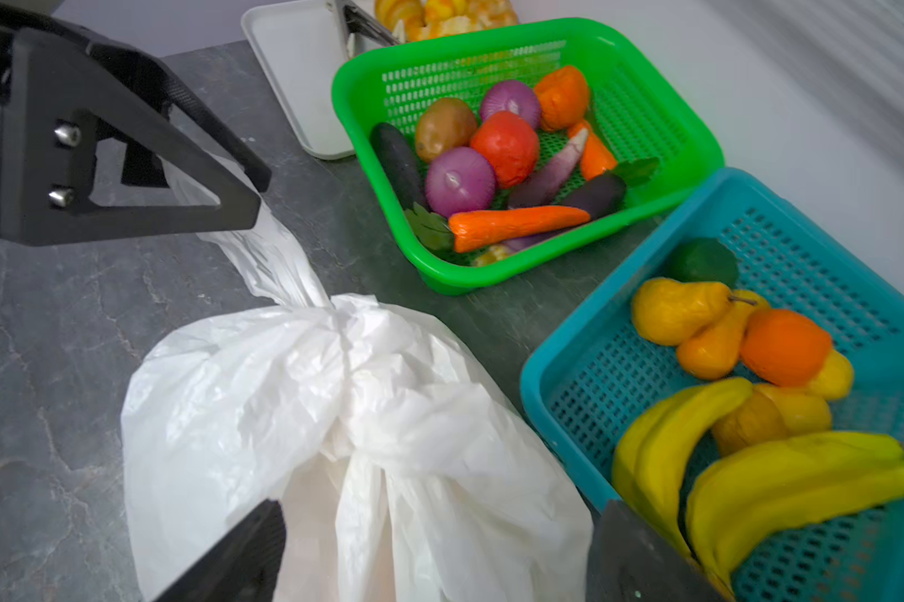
Which object has the larger distance to the gripper's fingertips, the teal basket at (822, 585) or the yellow toy fruit at (803, 408)?
Answer: the yellow toy fruit
Looking at this image, if the gripper moves 4 cm forward, will the fingertips stop short of the white plastic bag at (325, 403)?
Answer: yes
Picture-wise, is the white plastic bag at (325, 403) up or down from the teal basket at (822, 585)?
Answer: up
